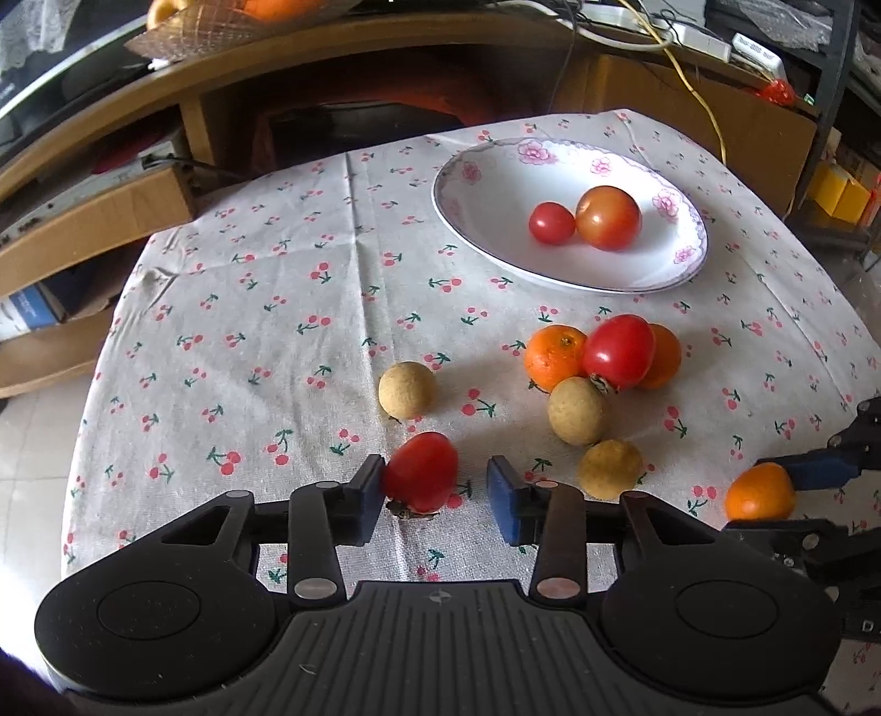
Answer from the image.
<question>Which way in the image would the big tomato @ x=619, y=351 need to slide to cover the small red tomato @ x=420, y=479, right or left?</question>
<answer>left</answer>
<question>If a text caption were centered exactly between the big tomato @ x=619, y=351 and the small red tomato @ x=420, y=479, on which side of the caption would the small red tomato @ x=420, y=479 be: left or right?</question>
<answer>left</answer>
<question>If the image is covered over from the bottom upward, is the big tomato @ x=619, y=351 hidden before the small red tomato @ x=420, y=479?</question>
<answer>no</answer>
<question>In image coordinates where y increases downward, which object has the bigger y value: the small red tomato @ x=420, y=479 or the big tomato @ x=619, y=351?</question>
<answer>the small red tomato</answer>
